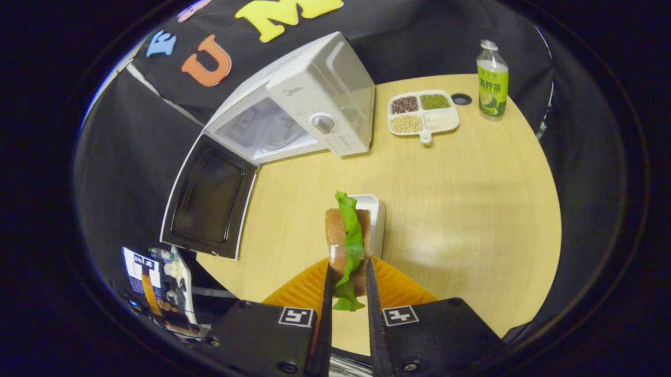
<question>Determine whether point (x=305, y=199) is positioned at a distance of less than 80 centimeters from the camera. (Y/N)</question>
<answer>Y</answer>
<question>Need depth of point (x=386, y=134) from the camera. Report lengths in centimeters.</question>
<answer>Looks like 38 centimeters.</answer>
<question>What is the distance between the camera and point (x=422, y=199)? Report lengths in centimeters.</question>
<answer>The depth is 28 centimeters.</answer>
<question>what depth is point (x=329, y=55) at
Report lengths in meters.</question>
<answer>0.25 meters.</answer>
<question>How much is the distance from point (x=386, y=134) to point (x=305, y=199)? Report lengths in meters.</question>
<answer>0.25 meters or so.</answer>
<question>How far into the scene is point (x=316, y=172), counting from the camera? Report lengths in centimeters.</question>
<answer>The depth is 44 centimeters.</answer>
